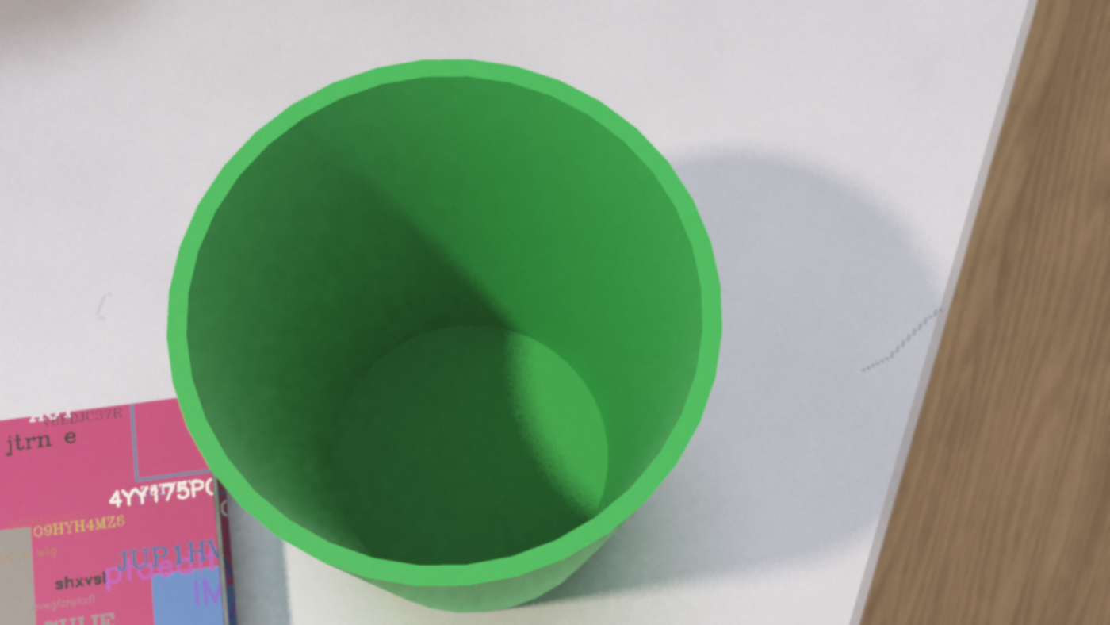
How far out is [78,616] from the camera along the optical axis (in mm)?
370

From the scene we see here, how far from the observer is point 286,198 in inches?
13.15

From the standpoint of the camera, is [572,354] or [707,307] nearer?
[707,307]

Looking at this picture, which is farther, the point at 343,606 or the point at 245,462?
the point at 343,606

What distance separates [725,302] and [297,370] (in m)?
0.09

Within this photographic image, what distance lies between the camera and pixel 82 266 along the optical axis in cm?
41.1

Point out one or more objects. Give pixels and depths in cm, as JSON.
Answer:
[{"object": "cup", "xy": [445, 328], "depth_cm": 40.2}]

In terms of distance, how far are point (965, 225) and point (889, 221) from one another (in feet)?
0.05

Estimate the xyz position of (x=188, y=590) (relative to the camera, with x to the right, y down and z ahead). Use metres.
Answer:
(-0.066, 0.050, 0.371)

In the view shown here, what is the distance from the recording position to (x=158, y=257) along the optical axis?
41.1 cm

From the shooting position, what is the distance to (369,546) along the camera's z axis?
1.273ft

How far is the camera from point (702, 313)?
1.019 ft

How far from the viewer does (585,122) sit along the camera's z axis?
323 millimetres

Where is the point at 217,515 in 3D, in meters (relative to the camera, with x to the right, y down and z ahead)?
(-0.064, 0.039, 0.390)

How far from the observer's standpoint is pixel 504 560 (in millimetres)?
299

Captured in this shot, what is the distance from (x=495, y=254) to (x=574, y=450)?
0.144 ft

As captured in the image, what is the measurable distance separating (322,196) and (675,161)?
9.9 cm

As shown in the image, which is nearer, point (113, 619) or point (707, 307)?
point (707, 307)
